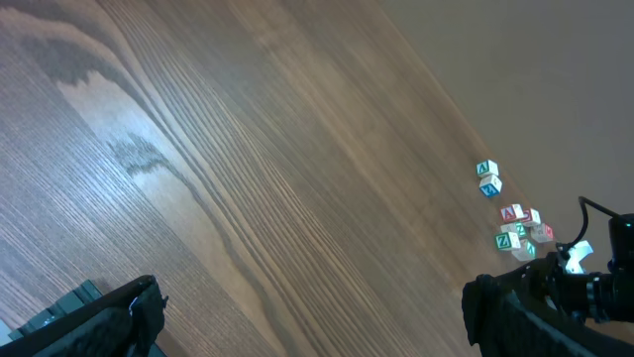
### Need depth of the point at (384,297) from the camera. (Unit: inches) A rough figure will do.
That's 18in.

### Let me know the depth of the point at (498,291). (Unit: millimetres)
About 82mm from the camera.

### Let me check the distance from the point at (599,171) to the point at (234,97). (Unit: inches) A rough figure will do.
Close to 29in.

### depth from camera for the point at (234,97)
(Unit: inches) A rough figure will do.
18in or so.

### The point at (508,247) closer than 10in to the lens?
No.

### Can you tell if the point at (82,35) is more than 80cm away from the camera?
No.

